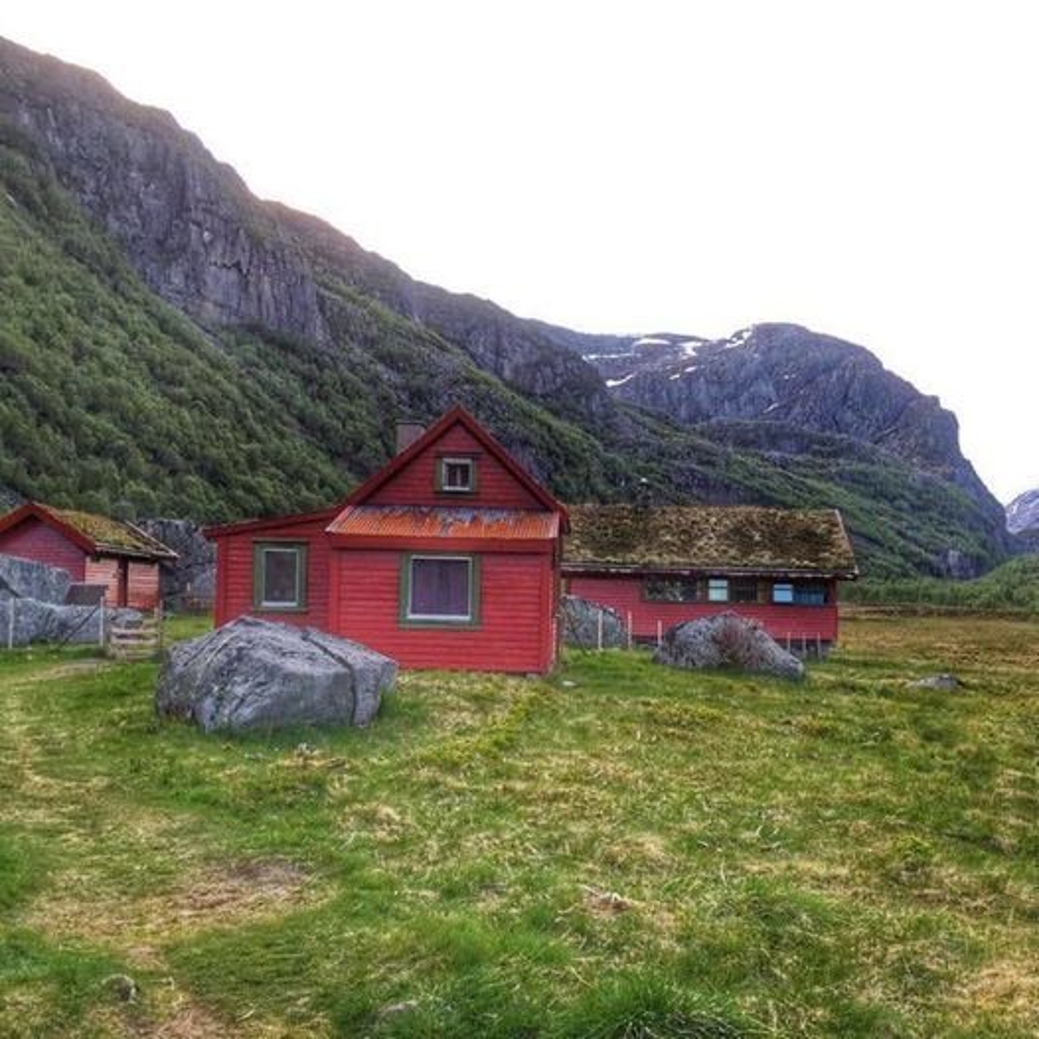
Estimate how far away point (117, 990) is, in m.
7.01
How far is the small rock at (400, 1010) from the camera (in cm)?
668.8
